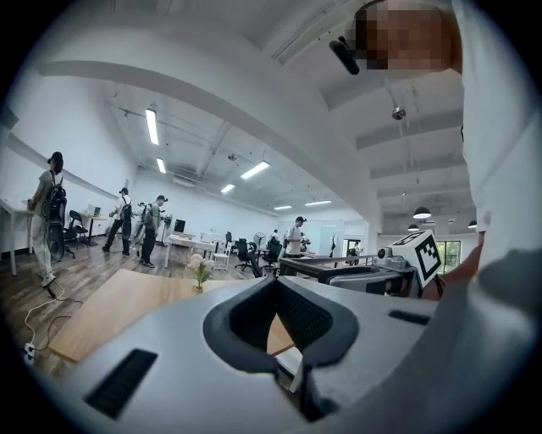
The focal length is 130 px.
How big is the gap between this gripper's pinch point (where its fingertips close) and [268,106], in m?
1.39

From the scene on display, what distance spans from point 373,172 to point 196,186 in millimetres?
6720

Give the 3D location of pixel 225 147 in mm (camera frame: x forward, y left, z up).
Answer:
(3171, 1286, 1951)

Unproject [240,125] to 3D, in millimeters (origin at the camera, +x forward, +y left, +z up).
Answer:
(984, 286, 819)

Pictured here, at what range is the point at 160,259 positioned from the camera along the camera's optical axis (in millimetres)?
2677

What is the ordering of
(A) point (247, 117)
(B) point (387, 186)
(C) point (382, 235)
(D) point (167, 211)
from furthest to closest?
(C) point (382, 235) > (D) point (167, 211) > (B) point (387, 186) > (A) point (247, 117)

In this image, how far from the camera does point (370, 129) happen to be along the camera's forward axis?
2.06 meters

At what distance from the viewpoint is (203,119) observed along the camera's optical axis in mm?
2122

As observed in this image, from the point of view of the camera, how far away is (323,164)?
1492 mm

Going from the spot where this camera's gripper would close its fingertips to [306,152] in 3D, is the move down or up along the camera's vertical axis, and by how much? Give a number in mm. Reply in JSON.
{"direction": "up", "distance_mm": 760}

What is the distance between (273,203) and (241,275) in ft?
11.72

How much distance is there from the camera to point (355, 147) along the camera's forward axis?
8.631 feet

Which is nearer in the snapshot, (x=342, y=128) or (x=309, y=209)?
(x=342, y=128)

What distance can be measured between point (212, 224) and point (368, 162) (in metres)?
6.14

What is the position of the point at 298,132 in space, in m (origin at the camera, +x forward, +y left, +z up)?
(1.212, -0.281, 0.910)

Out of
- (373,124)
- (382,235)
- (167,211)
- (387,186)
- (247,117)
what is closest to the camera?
(247,117)

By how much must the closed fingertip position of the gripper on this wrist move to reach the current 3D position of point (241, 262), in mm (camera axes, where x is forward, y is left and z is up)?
(4303, 1105, -1567)

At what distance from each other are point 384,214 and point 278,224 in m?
5.41

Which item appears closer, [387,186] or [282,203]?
[387,186]

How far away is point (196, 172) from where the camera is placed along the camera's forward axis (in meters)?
4.57

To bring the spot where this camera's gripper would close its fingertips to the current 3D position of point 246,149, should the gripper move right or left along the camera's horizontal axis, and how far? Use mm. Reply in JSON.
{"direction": "left", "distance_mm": 717}

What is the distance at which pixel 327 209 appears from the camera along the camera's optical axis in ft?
17.88

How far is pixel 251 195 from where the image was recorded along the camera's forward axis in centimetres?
579.2

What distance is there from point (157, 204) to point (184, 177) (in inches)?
104.11

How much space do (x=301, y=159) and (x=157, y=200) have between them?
3149 mm

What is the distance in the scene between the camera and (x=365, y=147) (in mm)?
2413

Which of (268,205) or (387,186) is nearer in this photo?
(387,186)
